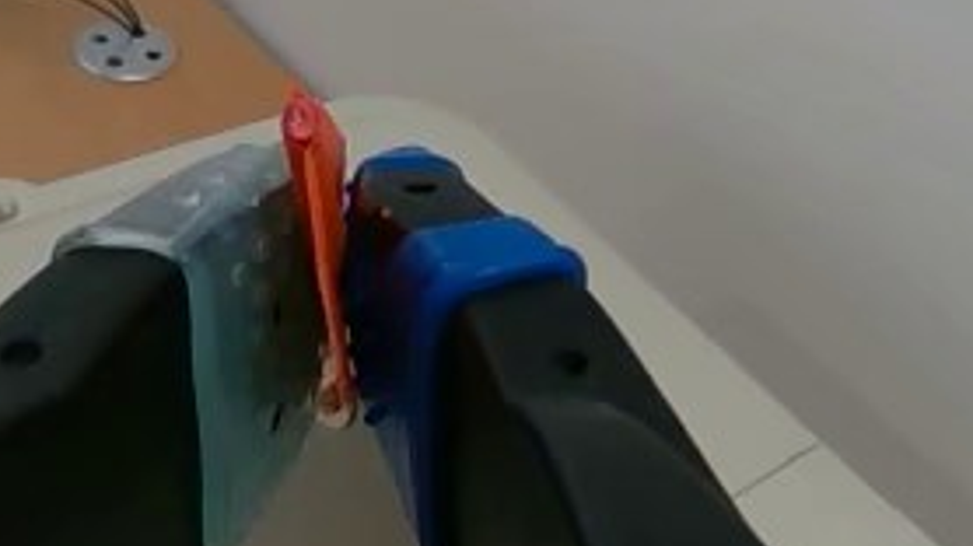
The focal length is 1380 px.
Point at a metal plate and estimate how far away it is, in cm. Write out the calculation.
Position in the image: (110, 54)
Edge pixels: (74, 48), (175, 57)
Apparent size = √((175 - 74)² + (57 - 48)²) = 101 px
Real size ≈ 7.3 cm
Distance from the camera = focal length · real size / apparent size = 1380 · 7.3 / 101 = 99.7 cm
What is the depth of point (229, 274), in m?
0.111
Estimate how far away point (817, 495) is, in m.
0.520
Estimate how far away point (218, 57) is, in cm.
102.6
